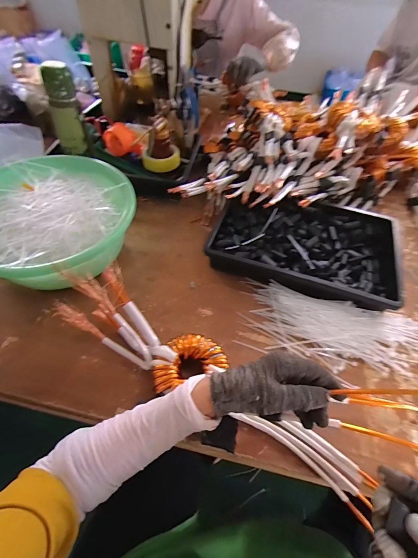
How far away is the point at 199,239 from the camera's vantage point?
2.176ft

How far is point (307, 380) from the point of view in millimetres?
312

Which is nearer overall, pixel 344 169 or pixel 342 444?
pixel 342 444

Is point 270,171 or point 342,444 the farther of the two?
point 270,171

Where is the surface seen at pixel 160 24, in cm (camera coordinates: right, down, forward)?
(-11.3, -59.2, 65.6)

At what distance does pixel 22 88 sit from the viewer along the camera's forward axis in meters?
0.850

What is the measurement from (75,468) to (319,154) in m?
0.744

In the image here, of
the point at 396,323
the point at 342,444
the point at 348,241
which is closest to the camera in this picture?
the point at 342,444

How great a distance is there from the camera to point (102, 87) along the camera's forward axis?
32.27 inches

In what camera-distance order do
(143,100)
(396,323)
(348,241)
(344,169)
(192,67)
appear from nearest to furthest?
(396,323) < (348,241) < (344,169) < (192,67) < (143,100)

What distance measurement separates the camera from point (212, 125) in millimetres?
972

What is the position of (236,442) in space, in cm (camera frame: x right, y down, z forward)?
(4.0, 23.5, 40.6)

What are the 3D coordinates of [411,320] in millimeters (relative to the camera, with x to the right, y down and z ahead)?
(382, 78, 532)

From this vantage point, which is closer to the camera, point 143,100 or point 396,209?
point 396,209

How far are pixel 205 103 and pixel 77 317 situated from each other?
972 millimetres

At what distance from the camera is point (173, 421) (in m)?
0.314

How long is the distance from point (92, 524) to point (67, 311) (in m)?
0.596

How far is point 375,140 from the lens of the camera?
641 millimetres

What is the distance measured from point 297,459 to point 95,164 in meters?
0.663

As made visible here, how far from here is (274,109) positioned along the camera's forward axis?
0.726 metres

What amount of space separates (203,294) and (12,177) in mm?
457

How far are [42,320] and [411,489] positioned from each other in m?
0.573

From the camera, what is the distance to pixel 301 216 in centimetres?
64.4
